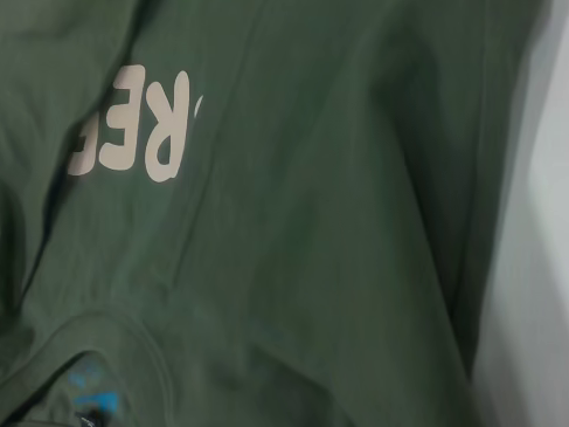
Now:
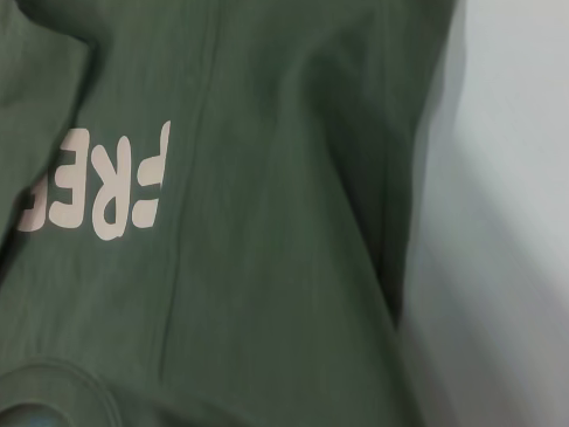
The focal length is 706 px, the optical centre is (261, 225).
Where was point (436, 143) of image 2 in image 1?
[528, 120]
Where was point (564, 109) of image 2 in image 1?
out of view
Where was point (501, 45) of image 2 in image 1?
out of view
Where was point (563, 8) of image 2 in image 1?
out of view
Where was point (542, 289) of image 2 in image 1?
out of view
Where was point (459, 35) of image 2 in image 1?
out of view
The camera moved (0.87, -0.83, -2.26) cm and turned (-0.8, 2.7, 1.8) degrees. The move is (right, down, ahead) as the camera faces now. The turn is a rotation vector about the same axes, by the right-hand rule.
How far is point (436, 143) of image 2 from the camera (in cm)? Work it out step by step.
Same point in image 1: (528, 120)
Lens distortion: small
Without the rotation = (528, 120) rotated by (0.8, -2.7, -1.8) degrees = (488, 104)
Disparity in x = 488 - 436 = 52 px
Pixels from centre = 488 - 261 = 227 px
Depth = (focal length * move right - pixels from centre * move ahead) / disparity = (706 * 0.87 - 227 * (-2.26)) / 52 = (614.22 - (-513.02)) / 52 = 1127.24 / 52 = 21.7 cm
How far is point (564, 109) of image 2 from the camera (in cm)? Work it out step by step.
Same point in image 1: out of view, so can't triangulate
Depth by eye: about 19.7 cm
